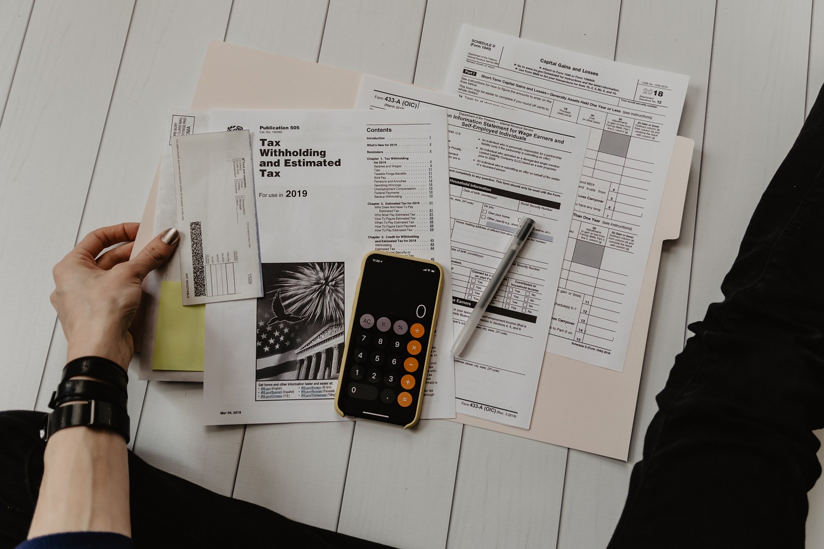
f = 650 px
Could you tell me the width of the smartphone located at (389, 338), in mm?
74 mm
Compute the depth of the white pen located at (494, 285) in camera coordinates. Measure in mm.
574 mm
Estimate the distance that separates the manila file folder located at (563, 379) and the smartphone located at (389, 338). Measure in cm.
15.9 cm
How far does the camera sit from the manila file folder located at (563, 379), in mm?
574 mm
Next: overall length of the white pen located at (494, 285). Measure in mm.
138 mm
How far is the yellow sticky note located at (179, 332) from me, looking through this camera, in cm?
56.4 cm
